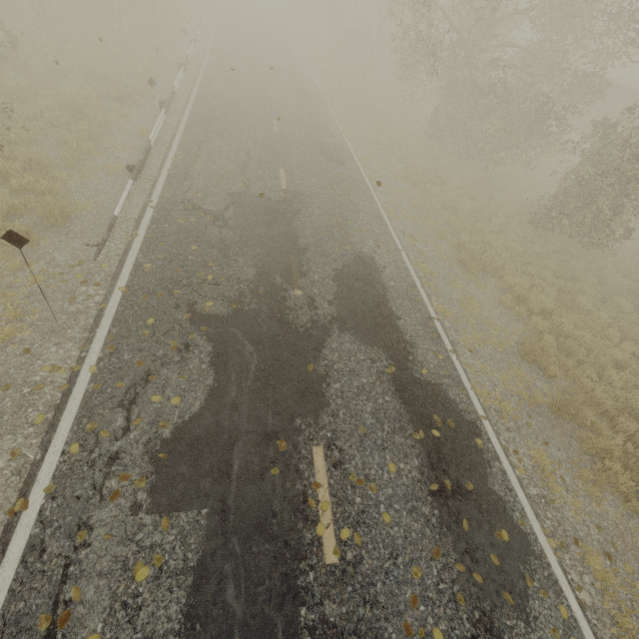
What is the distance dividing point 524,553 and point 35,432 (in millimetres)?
7461

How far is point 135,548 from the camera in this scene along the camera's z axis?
3.81m

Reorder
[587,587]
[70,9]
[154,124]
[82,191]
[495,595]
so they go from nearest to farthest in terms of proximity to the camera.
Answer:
[495,595], [587,587], [82,191], [154,124], [70,9]

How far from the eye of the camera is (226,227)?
844cm

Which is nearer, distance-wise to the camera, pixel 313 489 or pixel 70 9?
pixel 313 489

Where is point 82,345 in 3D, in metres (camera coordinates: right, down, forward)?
(-4.08, 0.46, 5.50)

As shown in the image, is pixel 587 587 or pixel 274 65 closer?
pixel 587 587

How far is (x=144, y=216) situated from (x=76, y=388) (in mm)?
4895

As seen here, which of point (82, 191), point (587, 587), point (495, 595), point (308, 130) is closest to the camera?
point (495, 595)

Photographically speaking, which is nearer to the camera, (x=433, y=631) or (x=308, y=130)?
(x=433, y=631)

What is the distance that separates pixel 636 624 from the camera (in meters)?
4.85

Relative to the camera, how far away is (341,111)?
64.8 feet

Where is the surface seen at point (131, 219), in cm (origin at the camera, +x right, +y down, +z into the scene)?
(-473, -252, 802)

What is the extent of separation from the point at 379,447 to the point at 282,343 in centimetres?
260

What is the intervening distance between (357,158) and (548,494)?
46.1 feet

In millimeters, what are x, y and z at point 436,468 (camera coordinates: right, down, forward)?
(1998, 2542, 5441)

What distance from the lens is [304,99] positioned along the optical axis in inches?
727

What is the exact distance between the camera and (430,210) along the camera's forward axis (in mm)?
12594

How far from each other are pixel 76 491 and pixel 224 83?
19375 mm

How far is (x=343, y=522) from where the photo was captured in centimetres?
450

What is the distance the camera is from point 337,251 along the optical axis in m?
8.99

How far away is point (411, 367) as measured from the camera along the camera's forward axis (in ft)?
22.4
